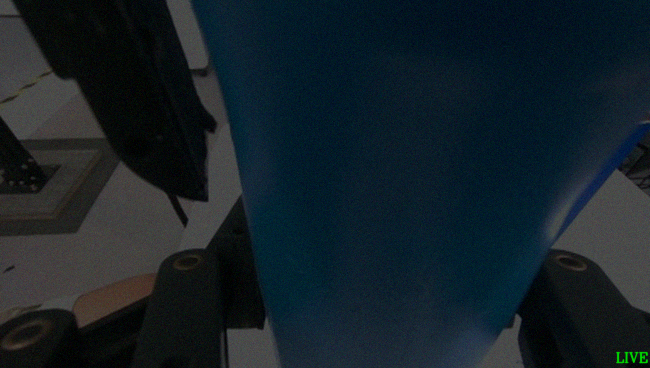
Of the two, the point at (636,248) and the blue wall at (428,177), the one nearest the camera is the blue wall at (428,177).
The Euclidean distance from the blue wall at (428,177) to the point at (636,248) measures sixteen inches.
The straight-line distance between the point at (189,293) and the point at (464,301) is two inches.
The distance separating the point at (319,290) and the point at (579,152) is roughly two inches.
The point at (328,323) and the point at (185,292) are one inch apart.
